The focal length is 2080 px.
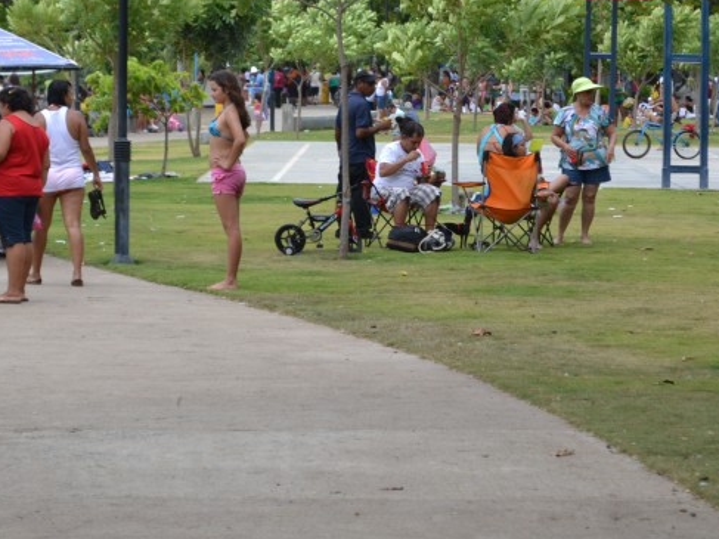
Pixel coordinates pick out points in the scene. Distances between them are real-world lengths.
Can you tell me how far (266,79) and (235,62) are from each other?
4.44 metres

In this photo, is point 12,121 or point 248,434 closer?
point 248,434

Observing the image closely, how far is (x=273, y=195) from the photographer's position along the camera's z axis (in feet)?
96.3

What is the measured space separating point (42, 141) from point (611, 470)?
7669 millimetres

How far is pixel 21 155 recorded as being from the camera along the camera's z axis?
14.8 m

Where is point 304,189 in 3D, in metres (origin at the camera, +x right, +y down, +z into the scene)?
(-0.80, -1.17, 30.45)

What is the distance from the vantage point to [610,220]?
24930mm

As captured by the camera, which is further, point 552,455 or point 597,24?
point 597,24

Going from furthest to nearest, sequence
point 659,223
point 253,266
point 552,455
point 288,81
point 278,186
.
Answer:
point 288,81, point 278,186, point 659,223, point 253,266, point 552,455

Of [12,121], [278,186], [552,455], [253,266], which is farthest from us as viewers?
[278,186]

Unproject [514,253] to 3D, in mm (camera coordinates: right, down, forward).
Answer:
(1476, -157, 19993)

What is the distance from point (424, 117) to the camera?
215ft

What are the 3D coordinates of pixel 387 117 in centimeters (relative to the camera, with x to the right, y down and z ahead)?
(31, -166, 2271)

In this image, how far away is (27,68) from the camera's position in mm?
22134

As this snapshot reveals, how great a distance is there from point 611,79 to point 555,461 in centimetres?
2683

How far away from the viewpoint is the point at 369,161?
21.1 metres

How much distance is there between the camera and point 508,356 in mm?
12193

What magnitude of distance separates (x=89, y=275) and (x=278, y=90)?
1818 inches

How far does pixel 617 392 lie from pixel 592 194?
10.2 m

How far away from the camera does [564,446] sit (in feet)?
29.1

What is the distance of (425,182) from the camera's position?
68.1 ft

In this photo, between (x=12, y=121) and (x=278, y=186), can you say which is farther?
(x=278, y=186)

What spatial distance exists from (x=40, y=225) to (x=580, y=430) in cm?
746
